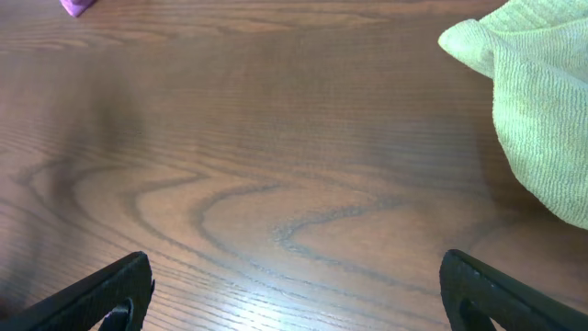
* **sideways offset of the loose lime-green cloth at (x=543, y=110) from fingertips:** Right by 15.3 cm.
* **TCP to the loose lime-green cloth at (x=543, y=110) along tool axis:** 10.7 cm.
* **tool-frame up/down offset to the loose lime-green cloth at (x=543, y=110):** Up by 2.6 cm.
